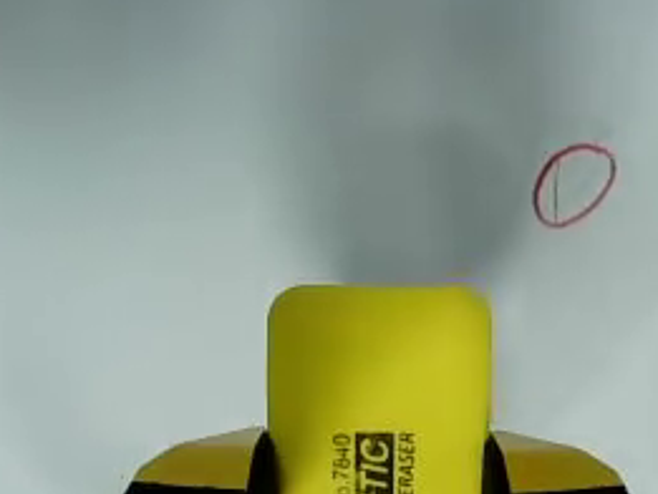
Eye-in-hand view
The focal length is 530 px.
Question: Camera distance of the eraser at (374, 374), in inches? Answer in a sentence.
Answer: From the lens, the eraser at (374, 374) is about 3.8 in away.

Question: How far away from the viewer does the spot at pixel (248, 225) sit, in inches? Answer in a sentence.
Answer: The spot at pixel (248, 225) is at a depth of 7.7 in.

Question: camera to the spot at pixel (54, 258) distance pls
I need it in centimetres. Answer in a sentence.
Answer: Looking through the camera, the spot at pixel (54, 258) is about 20.7 cm away.

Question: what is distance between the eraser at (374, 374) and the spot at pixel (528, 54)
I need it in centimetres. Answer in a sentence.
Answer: Taking depth into account, the eraser at (374, 374) and the spot at pixel (528, 54) are 14.6 cm apart.

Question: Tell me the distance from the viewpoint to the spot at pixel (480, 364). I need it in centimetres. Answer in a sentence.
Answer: In this image, the depth of the spot at pixel (480, 364) is roughly 9.4 cm.

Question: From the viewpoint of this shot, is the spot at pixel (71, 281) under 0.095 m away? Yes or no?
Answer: no

